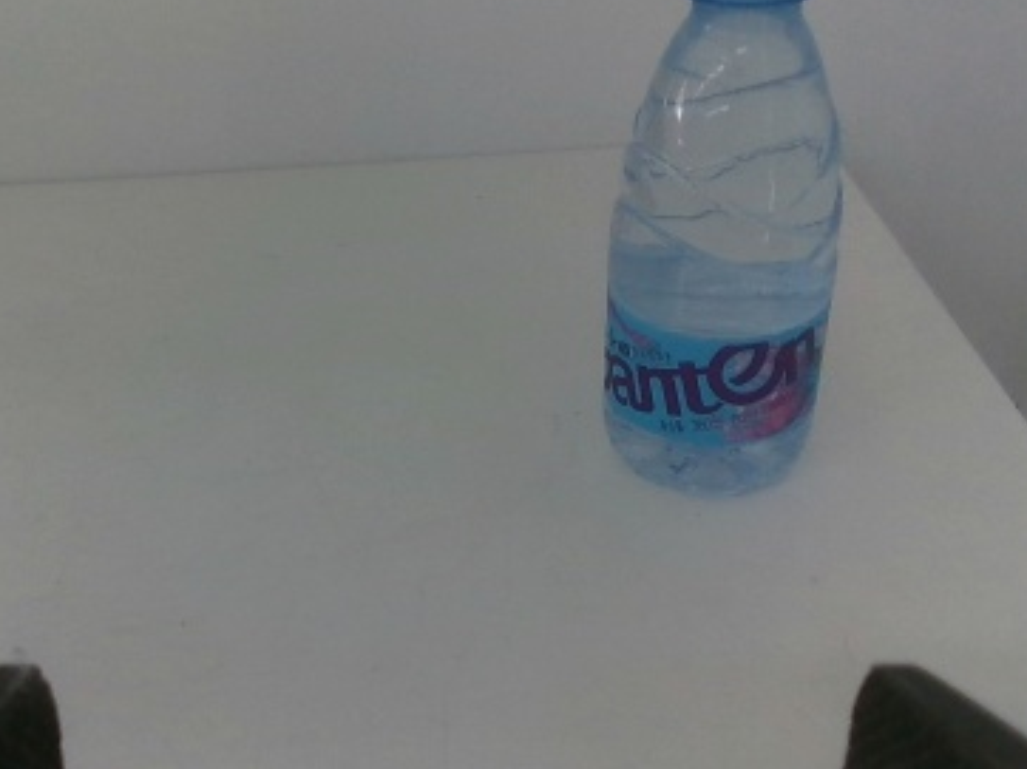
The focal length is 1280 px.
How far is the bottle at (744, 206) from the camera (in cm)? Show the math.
True size ≈ 6.0 cm
Endpoints: (623, 195), (838, 216)
Size in the image = sqrt((838 - 623)^2 + (216 - 195)^2) = 216 px
Distance from the camera = focal length * true size / size in the image = 1280 * 6.0 / 216 = 35.6 cm
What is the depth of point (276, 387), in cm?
47.2
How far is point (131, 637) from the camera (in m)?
0.37
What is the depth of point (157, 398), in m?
0.47
